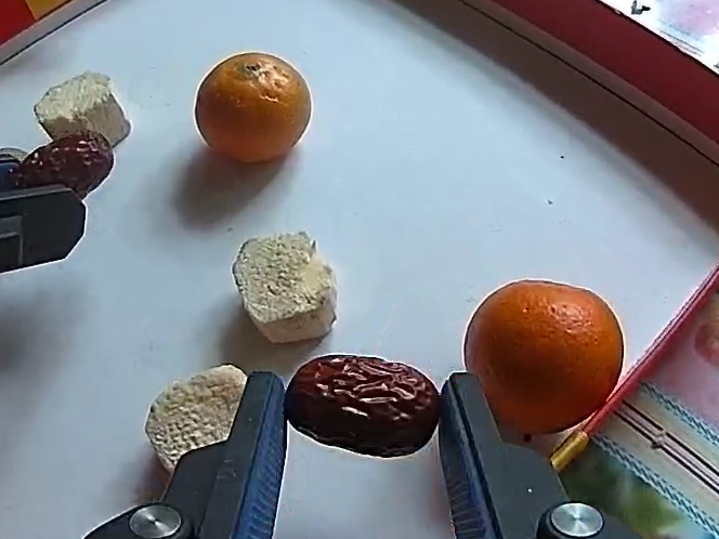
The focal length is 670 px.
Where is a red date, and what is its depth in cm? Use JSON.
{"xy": [348, 403], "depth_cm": 11.3}
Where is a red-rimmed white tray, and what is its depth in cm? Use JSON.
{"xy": [498, 129], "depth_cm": 20.3}
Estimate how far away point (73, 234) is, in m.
0.155
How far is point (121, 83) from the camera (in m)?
0.231
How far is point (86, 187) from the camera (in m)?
0.162
